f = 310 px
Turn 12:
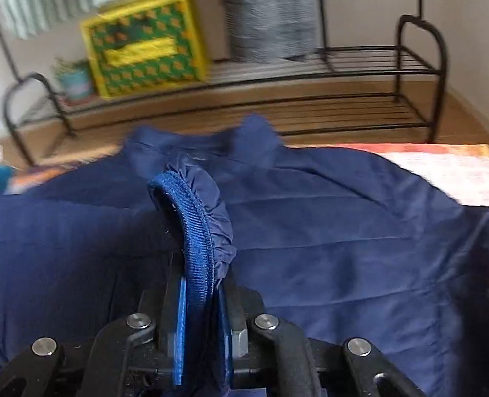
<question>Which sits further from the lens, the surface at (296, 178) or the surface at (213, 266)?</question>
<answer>the surface at (296, 178)</answer>
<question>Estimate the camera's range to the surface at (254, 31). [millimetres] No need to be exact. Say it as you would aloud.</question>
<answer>six hundred eight millimetres</answer>
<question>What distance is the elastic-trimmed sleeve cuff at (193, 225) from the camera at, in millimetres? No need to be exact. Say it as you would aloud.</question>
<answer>ninety-eight millimetres</answer>
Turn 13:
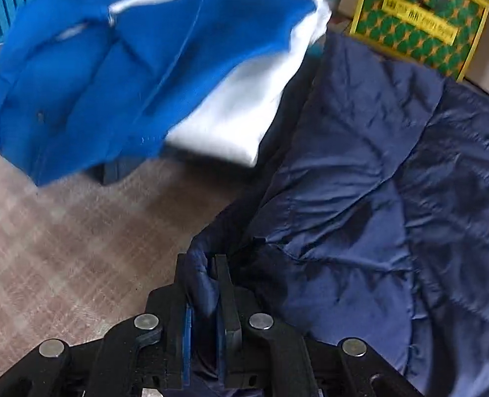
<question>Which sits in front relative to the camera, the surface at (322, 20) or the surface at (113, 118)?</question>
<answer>the surface at (113, 118)</answer>
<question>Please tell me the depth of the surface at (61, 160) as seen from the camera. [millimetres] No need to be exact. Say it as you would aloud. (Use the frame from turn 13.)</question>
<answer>one hundred seventy-five millimetres</answer>
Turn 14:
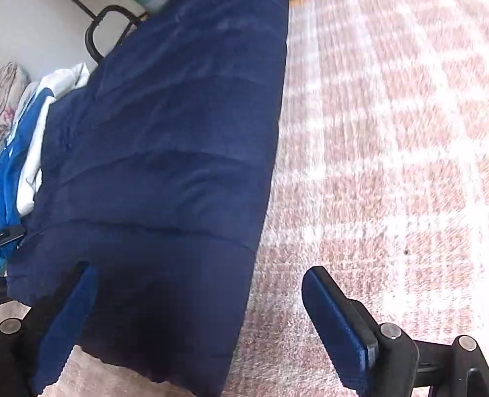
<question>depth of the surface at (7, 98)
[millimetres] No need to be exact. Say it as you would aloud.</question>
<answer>one thousand four hundred forty-three millimetres</answer>
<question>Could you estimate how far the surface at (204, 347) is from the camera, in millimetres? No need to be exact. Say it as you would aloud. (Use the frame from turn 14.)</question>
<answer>one hundred thirty-eight millimetres</answer>
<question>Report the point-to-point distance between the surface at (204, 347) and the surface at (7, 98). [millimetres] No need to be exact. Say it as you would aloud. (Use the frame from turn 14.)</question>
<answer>two thousand one hundred twenty millimetres</answer>
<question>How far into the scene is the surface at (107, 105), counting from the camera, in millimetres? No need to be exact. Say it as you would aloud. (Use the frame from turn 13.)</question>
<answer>one hundred sixty-four millimetres</answer>
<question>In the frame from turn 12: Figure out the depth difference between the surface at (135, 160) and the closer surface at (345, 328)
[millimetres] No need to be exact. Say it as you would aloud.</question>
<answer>one hundred sixty-nine millimetres</answer>
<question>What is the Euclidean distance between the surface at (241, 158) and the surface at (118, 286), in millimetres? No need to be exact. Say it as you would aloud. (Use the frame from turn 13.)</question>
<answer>one hundred thirteen millimetres</answer>
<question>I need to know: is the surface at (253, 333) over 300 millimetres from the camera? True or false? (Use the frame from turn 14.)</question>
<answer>false</answer>
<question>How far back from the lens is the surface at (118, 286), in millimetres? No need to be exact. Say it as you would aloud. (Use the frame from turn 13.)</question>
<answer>one hundred seventy-six millimetres</answer>
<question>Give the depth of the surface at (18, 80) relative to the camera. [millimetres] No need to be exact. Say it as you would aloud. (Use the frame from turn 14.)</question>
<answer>one thousand five hundred twenty-five millimetres</answer>
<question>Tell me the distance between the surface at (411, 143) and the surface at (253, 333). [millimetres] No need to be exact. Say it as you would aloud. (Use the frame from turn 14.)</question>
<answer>one hundred forty-five millimetres</answer>
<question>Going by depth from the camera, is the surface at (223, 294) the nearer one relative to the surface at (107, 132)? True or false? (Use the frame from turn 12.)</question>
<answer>true</answer>
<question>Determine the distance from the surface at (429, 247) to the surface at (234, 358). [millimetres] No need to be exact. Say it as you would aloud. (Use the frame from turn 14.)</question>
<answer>one hundred twenty-four millimetres</answer>
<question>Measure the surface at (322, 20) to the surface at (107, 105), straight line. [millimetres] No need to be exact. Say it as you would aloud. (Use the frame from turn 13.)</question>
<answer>two hundred three millimetres</answer>
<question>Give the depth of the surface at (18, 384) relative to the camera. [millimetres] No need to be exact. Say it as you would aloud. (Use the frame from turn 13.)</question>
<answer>forty-four millimetres</answer>
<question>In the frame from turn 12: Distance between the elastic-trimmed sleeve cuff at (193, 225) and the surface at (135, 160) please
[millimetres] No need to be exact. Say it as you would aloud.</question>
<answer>three hundred fourteen millimetres</answer>
